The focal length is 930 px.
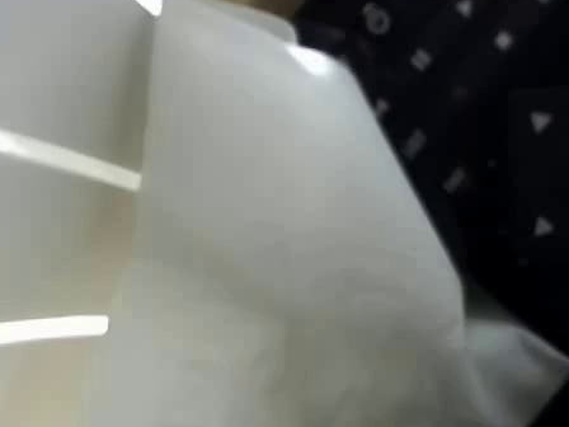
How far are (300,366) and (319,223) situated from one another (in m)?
0.023

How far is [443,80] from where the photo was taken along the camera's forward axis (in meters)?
0.147

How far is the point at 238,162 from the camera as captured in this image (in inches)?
5.66

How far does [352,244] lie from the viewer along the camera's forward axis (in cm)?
14.3

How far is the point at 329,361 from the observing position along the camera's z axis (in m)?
0.146

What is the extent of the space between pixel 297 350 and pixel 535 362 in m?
0.039

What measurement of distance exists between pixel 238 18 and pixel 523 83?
1.78 inches

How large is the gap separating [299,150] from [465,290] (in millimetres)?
35

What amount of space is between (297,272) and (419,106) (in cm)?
3.3

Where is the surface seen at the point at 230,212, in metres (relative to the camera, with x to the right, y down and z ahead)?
(-0.008, 0.000, 0.145)

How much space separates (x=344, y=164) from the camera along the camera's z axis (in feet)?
0.461

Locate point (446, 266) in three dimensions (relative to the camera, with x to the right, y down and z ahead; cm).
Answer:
(2.5, 0.8, 14.5)

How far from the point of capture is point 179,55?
0.150 metres

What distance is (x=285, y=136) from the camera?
141 mm

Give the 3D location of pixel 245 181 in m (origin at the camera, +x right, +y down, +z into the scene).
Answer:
(-0.005, -0.005, 0.143)

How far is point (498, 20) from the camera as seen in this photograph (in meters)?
0.149

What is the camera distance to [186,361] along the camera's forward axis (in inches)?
5.64
